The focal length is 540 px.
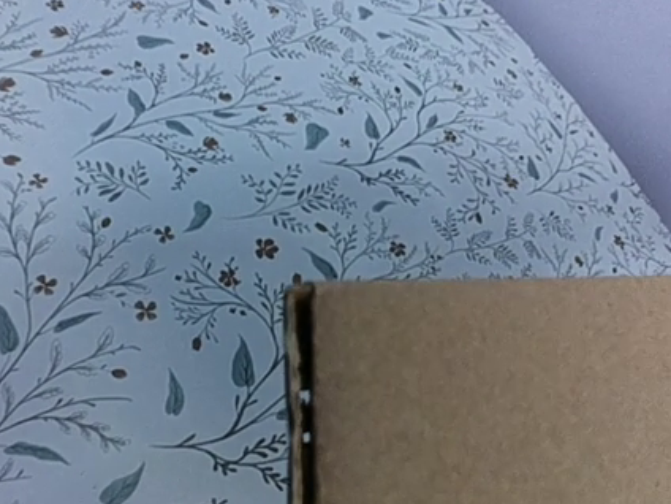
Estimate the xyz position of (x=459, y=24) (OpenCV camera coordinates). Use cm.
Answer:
(16.4, -29.7, 65.4)

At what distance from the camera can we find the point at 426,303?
65mm

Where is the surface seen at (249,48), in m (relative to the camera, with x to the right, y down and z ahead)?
(-0.076, -0.183, 0.458)

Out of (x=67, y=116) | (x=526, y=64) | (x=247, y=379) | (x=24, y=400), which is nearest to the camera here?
(x=24, y=400)

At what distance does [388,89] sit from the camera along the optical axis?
507 mm

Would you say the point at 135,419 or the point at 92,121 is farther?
the point at 92,121

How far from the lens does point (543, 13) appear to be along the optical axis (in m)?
0.737

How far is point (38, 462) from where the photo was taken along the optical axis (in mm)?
235

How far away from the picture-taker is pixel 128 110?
0.370 m

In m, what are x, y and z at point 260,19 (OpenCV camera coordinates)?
(-0.071, -0.225, 0.487)

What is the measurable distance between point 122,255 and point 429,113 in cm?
33.2

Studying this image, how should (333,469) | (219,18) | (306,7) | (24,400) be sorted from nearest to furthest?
(333,469), (24,400), (219,18), (306,7)

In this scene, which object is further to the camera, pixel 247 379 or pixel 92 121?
pixel 92 121

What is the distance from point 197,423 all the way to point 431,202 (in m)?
0.268

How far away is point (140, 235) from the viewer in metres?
0.325

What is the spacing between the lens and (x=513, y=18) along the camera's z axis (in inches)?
30.68

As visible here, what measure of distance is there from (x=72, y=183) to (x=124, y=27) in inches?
6.77

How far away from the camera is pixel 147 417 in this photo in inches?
10.73

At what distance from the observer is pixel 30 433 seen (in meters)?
0.240

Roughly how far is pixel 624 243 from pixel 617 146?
0.687ft

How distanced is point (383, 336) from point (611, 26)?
78.6cm

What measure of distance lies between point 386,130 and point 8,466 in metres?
0.393

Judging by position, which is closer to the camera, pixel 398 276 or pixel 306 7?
pixel 398 276
